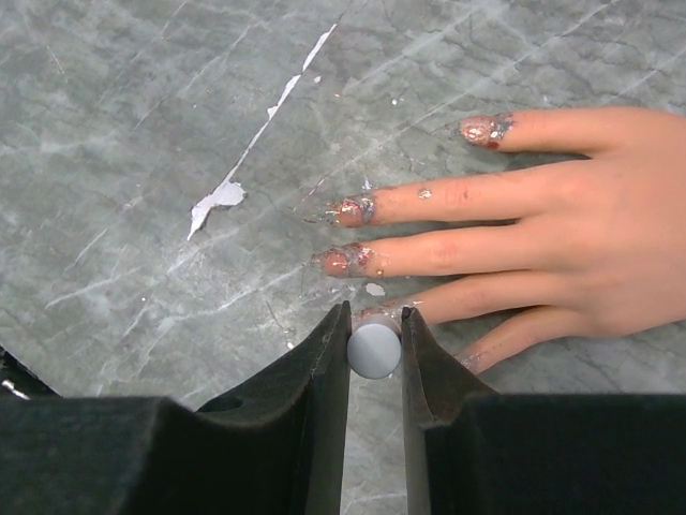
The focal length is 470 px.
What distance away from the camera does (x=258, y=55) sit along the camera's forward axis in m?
0.21

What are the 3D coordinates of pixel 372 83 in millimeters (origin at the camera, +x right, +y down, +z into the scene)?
(13, -77, 204)

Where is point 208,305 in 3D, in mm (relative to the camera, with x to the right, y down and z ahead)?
(-61, 22, 222)

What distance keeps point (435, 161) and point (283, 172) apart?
6.8 cm

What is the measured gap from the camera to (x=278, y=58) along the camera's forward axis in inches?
8.40

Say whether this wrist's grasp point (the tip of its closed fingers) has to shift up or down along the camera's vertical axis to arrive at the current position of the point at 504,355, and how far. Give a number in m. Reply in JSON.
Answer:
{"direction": "down", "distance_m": 0.021}

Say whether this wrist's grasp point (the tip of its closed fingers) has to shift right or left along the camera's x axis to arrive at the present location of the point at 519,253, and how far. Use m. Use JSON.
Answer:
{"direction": "right", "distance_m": 0.055}

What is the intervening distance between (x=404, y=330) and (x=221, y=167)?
0.14 meters

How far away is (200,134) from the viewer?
0.22 metres

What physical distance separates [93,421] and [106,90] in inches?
9.35

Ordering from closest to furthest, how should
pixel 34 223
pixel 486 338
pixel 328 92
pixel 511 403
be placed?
pixel 511 403
pixel 486 338
pixel 328 92
pixel 34 223

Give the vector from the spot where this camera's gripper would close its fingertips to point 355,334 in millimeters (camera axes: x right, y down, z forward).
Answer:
(-7, 4, -13)

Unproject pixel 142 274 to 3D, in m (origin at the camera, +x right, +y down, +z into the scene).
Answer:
(-0.094, 0.008, 0.229)

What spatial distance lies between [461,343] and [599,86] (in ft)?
0.40

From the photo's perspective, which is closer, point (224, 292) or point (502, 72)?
point (502, 72)

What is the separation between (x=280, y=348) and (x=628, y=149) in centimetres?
16.3

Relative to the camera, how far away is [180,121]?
224mm

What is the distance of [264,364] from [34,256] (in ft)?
0.42

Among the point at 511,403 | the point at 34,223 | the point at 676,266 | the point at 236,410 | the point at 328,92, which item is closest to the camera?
the point at 511,403

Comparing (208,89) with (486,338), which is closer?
(486,338)

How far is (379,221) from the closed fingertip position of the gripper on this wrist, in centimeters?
4.3

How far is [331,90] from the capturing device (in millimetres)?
208

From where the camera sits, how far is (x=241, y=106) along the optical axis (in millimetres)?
217

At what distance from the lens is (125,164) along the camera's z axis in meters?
0.23

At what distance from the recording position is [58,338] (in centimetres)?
24.0

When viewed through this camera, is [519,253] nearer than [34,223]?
Yes

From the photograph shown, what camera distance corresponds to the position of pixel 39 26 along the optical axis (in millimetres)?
240
